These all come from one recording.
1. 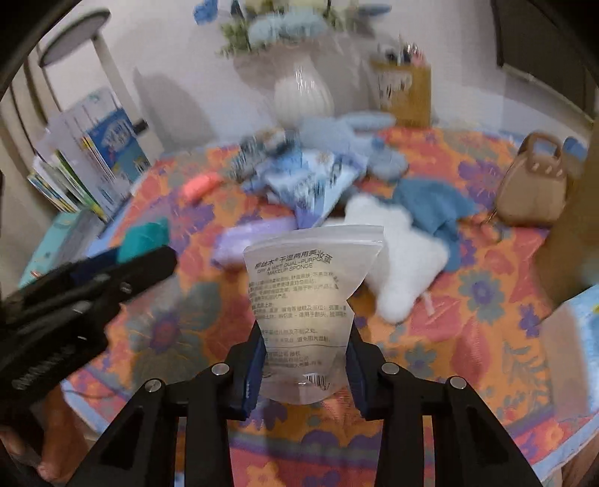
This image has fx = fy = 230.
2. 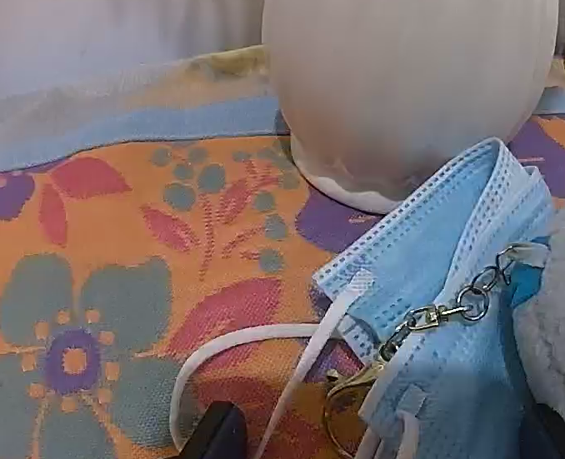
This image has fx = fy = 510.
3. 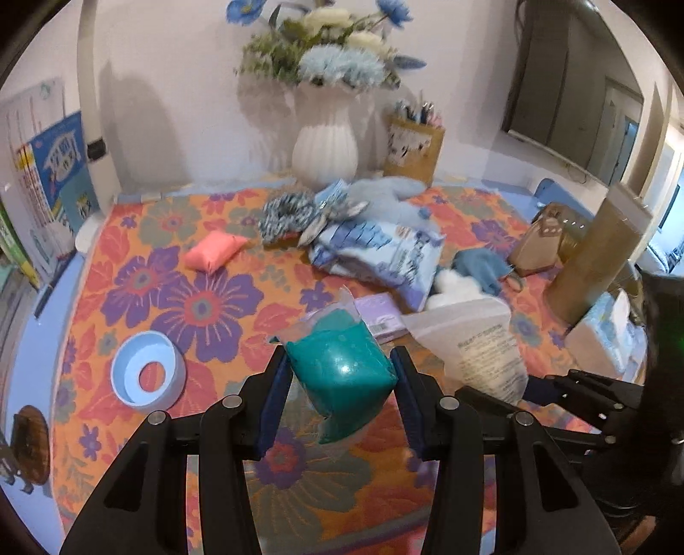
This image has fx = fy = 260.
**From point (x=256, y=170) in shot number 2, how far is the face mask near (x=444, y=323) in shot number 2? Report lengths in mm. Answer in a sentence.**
The direct distance between point (x=256, y=170) in shot number 2 and the face mask near (x=444, y=323) in shot number 2 works out to 94 millimetres.

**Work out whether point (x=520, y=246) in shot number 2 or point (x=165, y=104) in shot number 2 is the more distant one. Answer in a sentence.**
Of point (x=520, y=246) in shot number 2 and point (x=165, y=104) in shot number 2, the more remote from the camera is point (x=165, y=104) in shot number 2.

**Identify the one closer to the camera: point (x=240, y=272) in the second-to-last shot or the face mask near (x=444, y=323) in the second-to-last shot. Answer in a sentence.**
When point (x=240, y=272) in the second-to-last shot and the face mask near (x=444, y=323) in the second-to-last shot are compared by distance to the camera, the closer is the face mask near (x=444, y=323) in the second-to-last shot.

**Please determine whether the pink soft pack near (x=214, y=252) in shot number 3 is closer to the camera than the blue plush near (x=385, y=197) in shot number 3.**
yes

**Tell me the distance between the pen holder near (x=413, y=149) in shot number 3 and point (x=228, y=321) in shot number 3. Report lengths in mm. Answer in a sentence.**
Point (x=228, y=321) in shot number 3 lies at a distance from the pen holder near (x=413, y=149) in shot number 3 of about 376 millimetres.

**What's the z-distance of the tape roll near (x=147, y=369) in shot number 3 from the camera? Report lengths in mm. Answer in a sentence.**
From the lens, the tape roll near (x=147, y=369) in shot number 3 is about 169 millimetres away.

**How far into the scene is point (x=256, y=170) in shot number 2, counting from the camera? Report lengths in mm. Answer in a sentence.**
Along the camera's viewing axis, point (x=256, y=170) in shot number 2 is 180 millimetres out.

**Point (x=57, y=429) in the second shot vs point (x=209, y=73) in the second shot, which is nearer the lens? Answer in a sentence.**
From the camera's viewpoint, the closer of point (x=57, y=429) in the second shot and point (x=209, y=73) in the second shot is point (x=57, y=429) in the second shot.

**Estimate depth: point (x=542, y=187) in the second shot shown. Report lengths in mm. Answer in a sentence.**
The estimated depth of point (x=542, y=187) in the second shot shown from the camera is 127 millimetres.

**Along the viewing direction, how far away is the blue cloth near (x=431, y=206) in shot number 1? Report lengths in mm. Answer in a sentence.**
Along the camera's viewing axis, the blue cloth near (x=431, y=206) in shot number 1 is 174 millimetres out.

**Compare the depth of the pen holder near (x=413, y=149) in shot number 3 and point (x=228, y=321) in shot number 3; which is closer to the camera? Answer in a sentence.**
Of the pen holder near (x=413, y=149) in shot number 3 and point (x=228, y=321) in shot number 3, the lower depth value goes to point (x=228, y=321) in shot number 3.

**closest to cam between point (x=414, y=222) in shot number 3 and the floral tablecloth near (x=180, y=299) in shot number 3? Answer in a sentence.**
Between point (x=414, y=222) in shot number 3 and the floral tablecloth near (x=180, y=299) in shot number 3, the one more in the foreground is the floral tablecloth near (x=180, y=299) in shot number 3.

